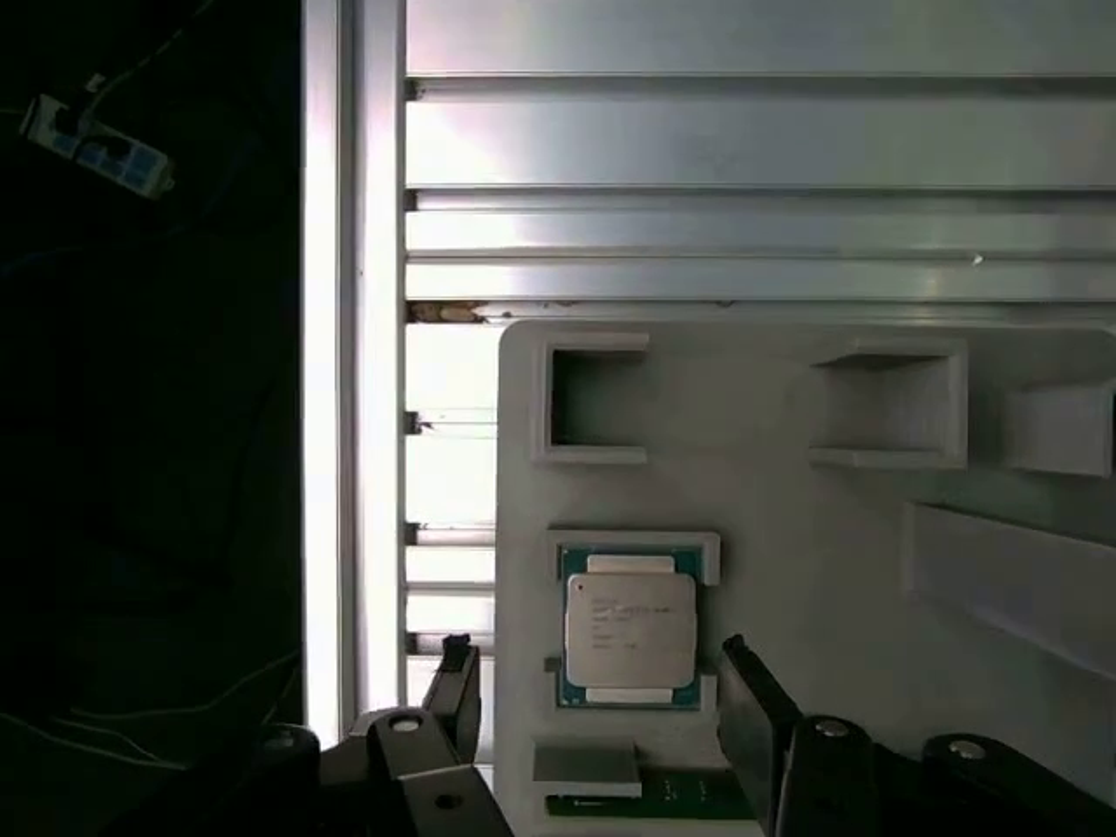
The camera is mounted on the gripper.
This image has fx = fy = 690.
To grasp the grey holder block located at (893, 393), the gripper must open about 1.9 inches.
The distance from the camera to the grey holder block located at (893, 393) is 9.2 inches.
